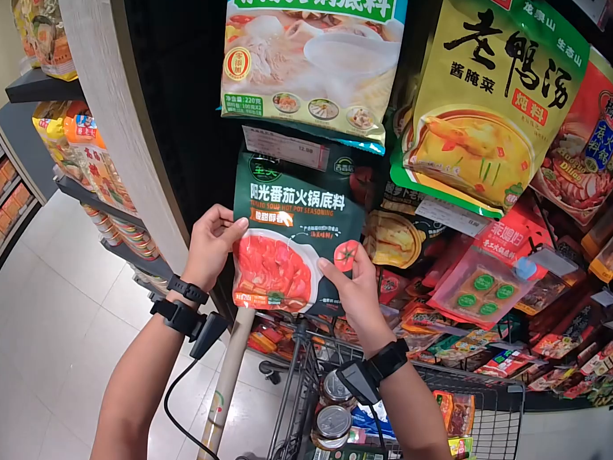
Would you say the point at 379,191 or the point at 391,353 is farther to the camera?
the point at 379,191

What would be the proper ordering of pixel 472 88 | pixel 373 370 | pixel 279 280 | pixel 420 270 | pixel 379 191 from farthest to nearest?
1. pixel 420 270
2. pixel 379 191
3. pixel 279 280
4. pixel 373 370
5. pixel 472 88

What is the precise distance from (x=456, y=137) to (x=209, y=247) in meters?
0.309

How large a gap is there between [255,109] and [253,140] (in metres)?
0.081

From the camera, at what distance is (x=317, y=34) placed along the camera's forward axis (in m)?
0.176

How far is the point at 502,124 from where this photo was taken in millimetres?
197

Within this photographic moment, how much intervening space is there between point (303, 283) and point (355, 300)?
0.256 feet

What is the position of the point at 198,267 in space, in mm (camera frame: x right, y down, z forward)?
(-134, 46, 319)

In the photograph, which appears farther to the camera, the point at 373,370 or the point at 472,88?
the point at 373,370

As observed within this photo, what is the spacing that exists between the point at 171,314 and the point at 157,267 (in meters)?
0.507

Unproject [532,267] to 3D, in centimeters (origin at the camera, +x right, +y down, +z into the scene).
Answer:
(41.4, 6.0, 36.5)

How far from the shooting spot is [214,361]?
43.40 inches

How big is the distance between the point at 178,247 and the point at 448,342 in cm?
76.4

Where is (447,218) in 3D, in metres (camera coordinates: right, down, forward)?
(0.170, -0.015, 0.299)

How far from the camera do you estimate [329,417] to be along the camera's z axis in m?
0.529

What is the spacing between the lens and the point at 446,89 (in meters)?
0.203

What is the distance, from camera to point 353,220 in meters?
0.360

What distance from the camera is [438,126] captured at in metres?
0.223

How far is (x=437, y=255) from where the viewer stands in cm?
51.9

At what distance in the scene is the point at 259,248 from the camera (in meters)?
0.371

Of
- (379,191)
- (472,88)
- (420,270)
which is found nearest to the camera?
(472,88)

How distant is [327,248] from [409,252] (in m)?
0.235

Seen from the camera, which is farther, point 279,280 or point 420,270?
point 420,270
